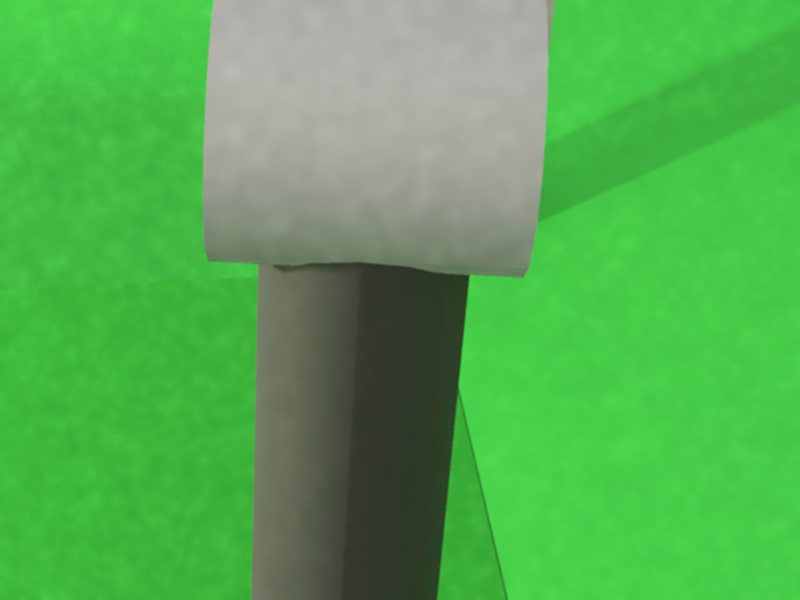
- How far is pixel (x=328, y=302) from where the picture was taken, in centimeters? Digits only.
= 72.4
- If you measured from the camera, would pixel (x=296, y=481) or pixel (x=97, y=444) be closer?
= pixel (x=296, y=481)
- Need depth of pixel (x=404, y=454) from the camera. Give it in centimeters. Digits only.
= 77.1
- Estimate depth: pixel (x=393, y=362). Give it in centimeters. Digits only.
= 73.9
- Could you estimate how far pixel (x=406, y=526) is from the camera, in centimeters? Digits only.
= 79.7
- So how far away from us is pixel (x=130, y=154) in this picture, in centimeters? Digits only.
= 256.2
- Any idea how far pixel (x=130, y=154) is from pixel (x=406, y=526), in centimeters? Digits only.
= 181.4
